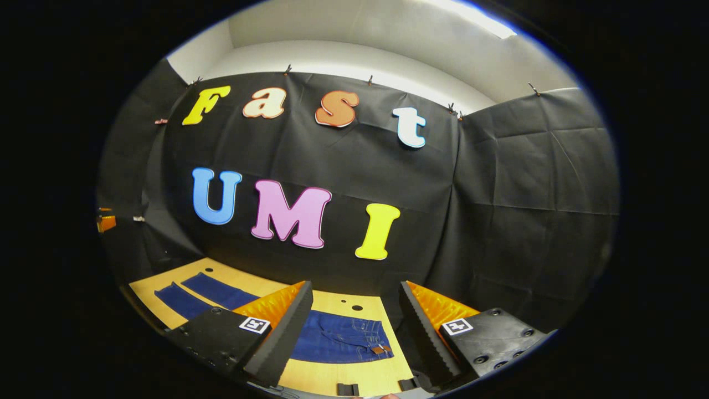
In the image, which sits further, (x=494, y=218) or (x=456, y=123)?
(x=456, y=123)

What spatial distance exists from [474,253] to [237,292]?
1169 millimetres

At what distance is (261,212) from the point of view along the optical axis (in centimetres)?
80.6

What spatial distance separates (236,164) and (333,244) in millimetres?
714

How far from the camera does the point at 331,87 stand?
881mm

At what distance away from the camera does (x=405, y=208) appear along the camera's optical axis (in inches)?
36.40

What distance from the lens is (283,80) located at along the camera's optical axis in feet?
2.647

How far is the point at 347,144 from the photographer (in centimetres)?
88.6

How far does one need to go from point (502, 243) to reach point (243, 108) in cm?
162.9

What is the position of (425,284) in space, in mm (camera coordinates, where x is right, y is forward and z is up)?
(428, 921, -555)

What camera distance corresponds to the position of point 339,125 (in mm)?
882

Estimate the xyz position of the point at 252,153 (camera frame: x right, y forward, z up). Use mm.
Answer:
(-552, 797, 304)

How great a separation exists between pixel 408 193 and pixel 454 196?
0.316 metres

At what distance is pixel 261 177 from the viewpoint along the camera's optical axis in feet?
2.663

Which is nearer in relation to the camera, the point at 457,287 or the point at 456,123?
the point at 457,287

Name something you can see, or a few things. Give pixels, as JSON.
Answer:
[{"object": "waist", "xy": [382, 344]}, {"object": "legs", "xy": [205, 293]}]

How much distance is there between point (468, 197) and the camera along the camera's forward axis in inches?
34.09
